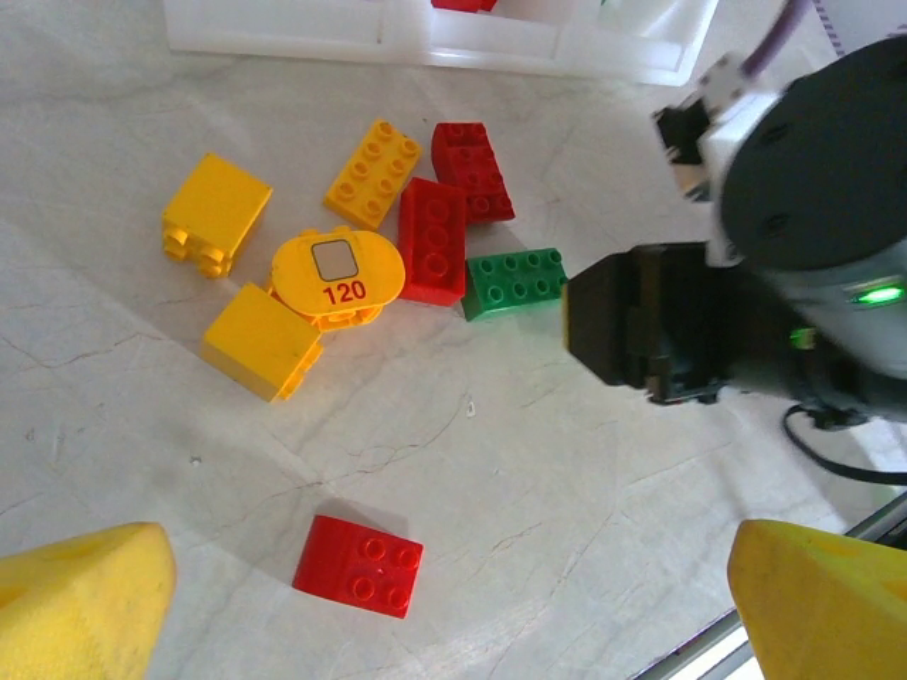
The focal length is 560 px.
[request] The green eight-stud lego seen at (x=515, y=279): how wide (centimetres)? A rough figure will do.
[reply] About 3 centimetres.
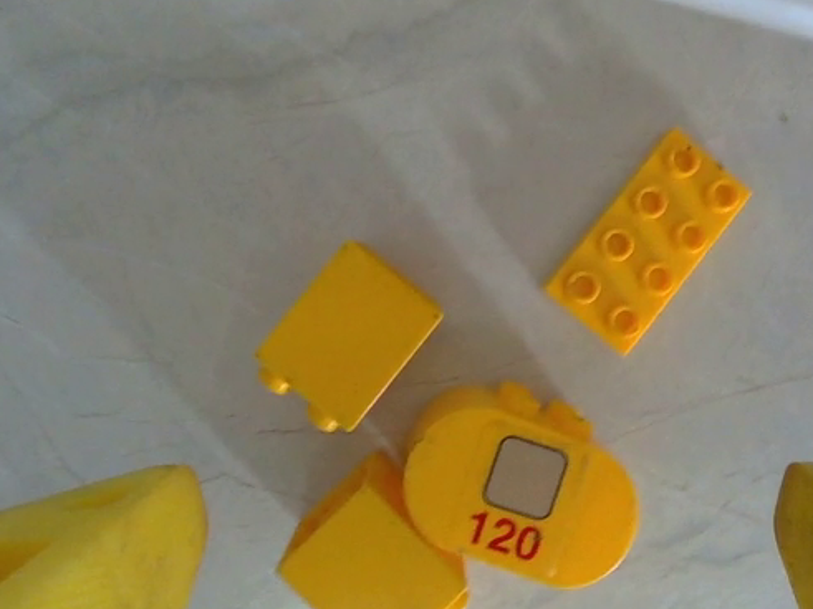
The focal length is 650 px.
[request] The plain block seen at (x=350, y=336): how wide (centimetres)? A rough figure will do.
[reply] About 4 centimetres.
